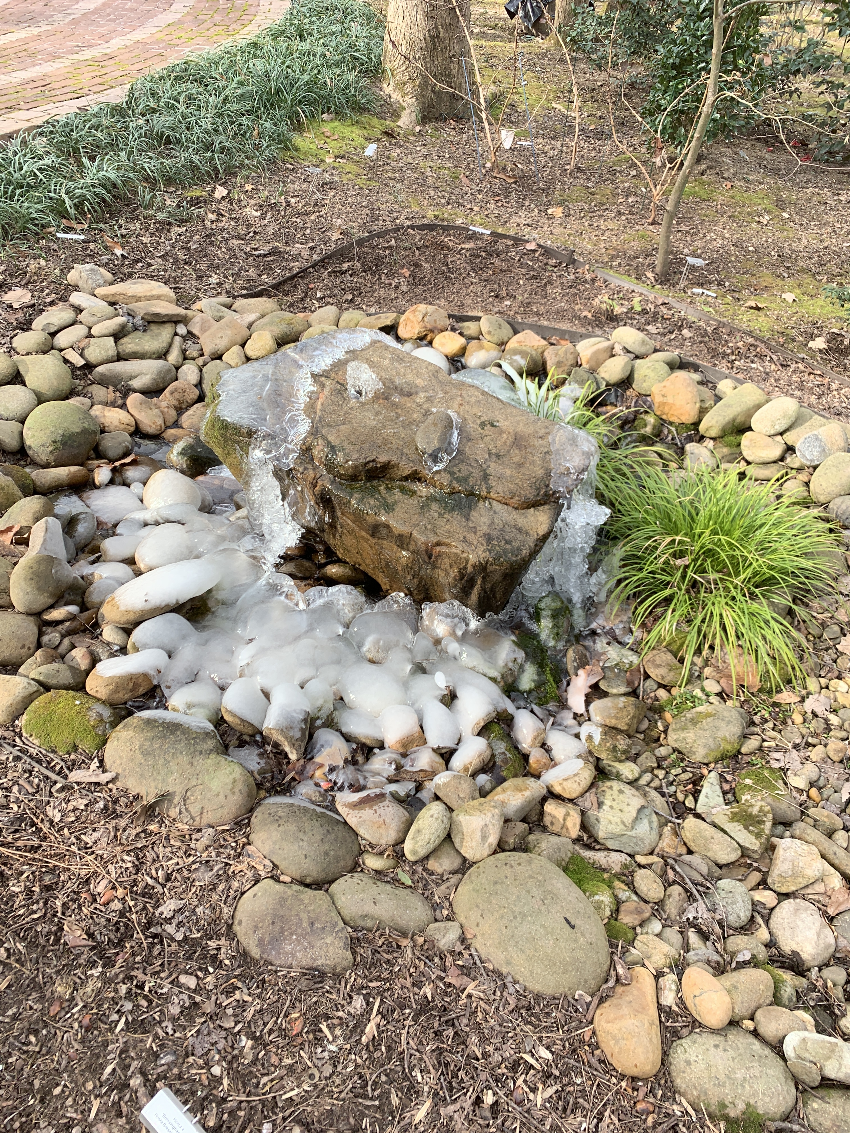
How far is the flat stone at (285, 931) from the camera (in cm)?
175.9
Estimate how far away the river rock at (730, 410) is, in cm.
330.7
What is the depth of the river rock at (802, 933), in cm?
191.6
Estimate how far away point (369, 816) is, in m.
2.039
